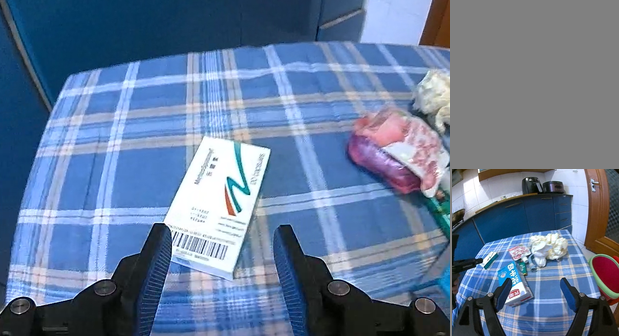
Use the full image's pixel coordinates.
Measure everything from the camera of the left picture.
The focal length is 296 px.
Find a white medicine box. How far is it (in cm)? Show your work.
Pixel: (220, 206)
Opposite edges: (176, 191), (252, 215)
Size in the image = √((252 − 176)² + (215 − 191)²) = 80 px
True size ≈ 4.9 cm
Depth = focal length × true size ÷ size in the image = 296 × 4.9 ÷ 80 = 18.1 cm
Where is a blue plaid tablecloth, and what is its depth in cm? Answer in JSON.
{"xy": [137, 164], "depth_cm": 22.1}
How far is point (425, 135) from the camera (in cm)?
18.9
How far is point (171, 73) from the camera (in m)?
0.294
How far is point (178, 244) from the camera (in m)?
0.162
